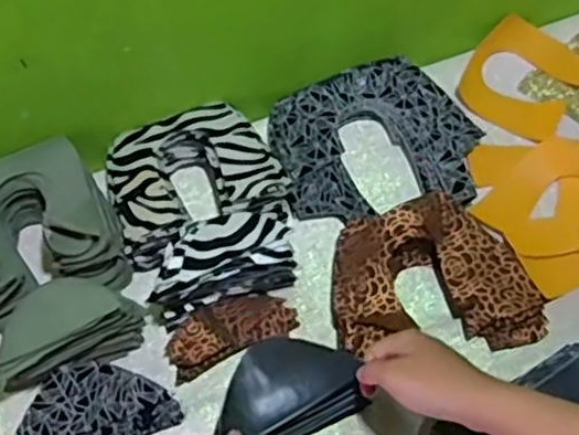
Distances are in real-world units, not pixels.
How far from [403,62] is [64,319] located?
0.437 m

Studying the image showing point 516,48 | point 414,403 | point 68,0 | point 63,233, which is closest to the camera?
point 414,403

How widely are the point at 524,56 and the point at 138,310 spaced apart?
1.651 feet

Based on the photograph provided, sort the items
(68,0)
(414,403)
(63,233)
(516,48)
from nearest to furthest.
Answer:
(414,403) → (68,0) → (63,233) → (516,48)

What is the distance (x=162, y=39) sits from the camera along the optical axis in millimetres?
684

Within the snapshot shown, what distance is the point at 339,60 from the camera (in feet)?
2.569

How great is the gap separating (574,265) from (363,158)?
229mm

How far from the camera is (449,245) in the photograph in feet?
2.270

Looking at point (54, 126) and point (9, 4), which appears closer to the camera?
point (9, 4)

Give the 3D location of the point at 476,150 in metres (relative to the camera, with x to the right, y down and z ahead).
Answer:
(0.189, -0.067, 0.769)

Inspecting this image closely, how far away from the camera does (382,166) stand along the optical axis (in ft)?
2.572

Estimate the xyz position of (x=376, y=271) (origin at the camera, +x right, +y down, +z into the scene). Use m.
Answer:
(0.078, 0.048, 0.675)

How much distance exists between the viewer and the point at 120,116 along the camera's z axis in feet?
2.416

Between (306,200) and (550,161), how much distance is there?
24.9cm

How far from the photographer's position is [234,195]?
0.704 meters

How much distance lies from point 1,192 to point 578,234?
553 millimetres

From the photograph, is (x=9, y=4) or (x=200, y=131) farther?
(x=200, y=131)

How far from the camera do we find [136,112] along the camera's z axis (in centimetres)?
74.1

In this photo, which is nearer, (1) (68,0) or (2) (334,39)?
(1) (68,0)

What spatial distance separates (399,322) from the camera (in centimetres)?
65.2

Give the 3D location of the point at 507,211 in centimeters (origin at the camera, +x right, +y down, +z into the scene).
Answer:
(21.6, -0.6, 75.4)

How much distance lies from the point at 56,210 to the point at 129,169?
0.082m

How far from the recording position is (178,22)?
67.2 centimetres
